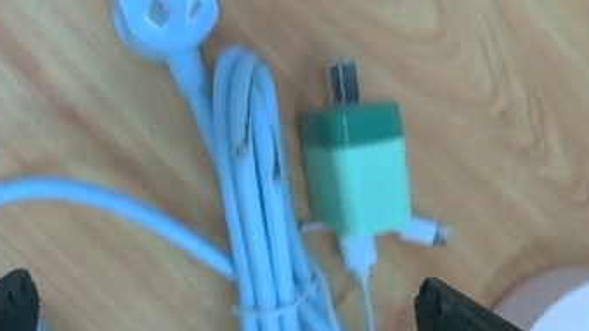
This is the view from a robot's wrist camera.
In the real world, how long is the green charger?
Approx. 6 cm
I'd like to know the width of the green charger.
Approx. 4 cm
